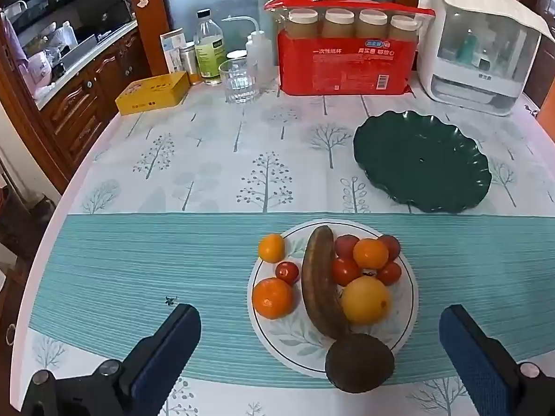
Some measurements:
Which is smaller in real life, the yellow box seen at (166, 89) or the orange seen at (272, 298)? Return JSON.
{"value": "orange"}
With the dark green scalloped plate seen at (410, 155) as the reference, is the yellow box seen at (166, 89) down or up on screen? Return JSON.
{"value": "up"}
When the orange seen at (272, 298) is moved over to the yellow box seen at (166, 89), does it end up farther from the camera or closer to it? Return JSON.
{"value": "farther"}
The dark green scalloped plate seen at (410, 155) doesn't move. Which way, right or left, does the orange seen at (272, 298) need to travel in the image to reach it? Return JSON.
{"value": "right"}
